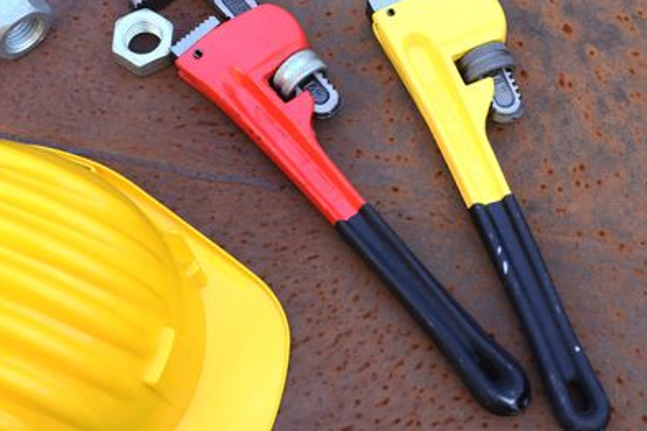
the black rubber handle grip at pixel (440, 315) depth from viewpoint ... 729 mm
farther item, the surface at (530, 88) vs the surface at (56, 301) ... The surface at (530, 88)
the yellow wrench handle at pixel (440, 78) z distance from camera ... 776 mm
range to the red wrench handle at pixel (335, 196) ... 752 mm
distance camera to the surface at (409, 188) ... 780 mm
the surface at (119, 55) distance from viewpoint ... 791 mm
